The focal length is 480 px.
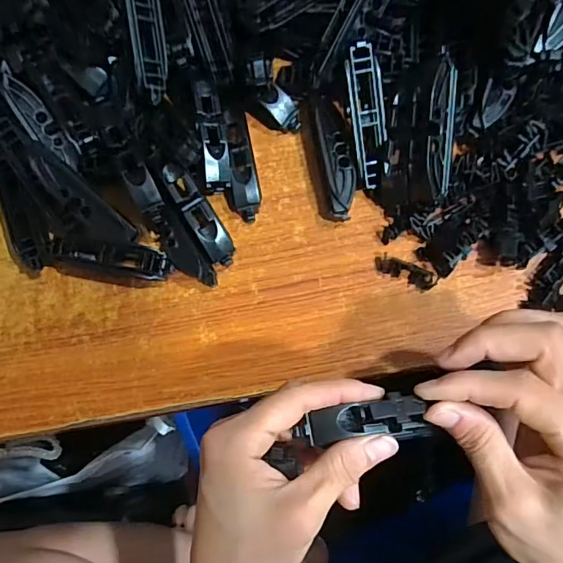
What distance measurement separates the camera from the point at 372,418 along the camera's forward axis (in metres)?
0.20

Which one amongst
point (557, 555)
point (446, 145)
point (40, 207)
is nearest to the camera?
point (557, 555)

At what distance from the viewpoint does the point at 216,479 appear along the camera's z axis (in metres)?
0.19

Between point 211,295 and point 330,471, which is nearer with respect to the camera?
point 330,471

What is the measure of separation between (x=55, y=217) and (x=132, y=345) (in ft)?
0.30

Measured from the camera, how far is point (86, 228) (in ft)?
0.99

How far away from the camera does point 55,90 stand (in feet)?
1.03

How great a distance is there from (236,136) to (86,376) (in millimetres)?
176

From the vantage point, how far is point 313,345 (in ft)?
0.94

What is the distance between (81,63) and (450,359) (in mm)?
271

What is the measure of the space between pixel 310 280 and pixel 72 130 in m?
0.17

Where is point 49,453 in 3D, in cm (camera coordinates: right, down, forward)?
(-22.2, 16.6, 42.6)

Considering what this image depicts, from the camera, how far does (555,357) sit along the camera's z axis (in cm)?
19.1

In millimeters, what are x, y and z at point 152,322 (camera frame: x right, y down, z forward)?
(-83, 28, 302)

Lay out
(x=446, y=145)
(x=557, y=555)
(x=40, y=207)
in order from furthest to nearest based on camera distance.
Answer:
(x=40, y=207)
(x=446, y=145)
(x=557, y=555)

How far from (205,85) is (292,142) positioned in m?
0.06

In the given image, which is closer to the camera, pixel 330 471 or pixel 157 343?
pixel 330 471

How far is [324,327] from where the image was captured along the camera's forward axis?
290 mm

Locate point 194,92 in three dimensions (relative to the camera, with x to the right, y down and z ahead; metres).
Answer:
(-0.051, -0.106, 0.304)

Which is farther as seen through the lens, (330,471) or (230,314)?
(230,314)

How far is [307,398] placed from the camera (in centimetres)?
20.2

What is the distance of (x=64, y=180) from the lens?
0.30 metres

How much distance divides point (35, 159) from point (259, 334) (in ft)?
0.56
